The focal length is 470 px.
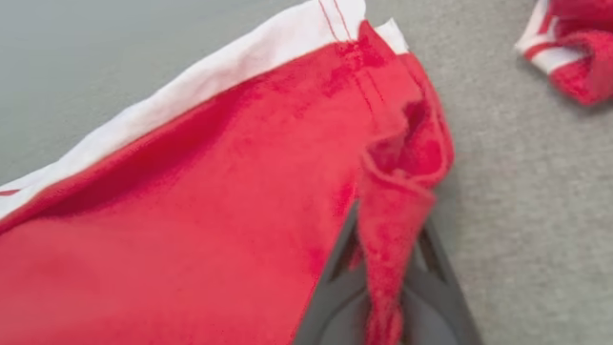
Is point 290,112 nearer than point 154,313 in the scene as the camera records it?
No

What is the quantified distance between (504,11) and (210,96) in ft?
0.385

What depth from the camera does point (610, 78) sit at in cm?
11.2

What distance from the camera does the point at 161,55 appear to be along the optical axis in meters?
0.320

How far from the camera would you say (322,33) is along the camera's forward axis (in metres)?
0.174

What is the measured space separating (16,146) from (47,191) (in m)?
0.157

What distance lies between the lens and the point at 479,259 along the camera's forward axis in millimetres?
111

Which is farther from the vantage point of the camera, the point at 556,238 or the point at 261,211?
the point at 261,211

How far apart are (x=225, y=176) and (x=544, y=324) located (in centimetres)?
11.1

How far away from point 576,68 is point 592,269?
0.061 m

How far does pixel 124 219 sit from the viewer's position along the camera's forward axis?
0.173m

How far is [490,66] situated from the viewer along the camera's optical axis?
15.6cm

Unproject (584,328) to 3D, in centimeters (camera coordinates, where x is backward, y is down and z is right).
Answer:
(-9.0, 3.4, 5.9)

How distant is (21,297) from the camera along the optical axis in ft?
0.522

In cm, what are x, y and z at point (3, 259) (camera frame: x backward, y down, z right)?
(-17.8, 3.0, -10.3)

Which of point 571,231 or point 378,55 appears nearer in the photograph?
point 571,231

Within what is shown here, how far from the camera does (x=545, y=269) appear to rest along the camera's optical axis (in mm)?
102

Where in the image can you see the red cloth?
(166, 268)
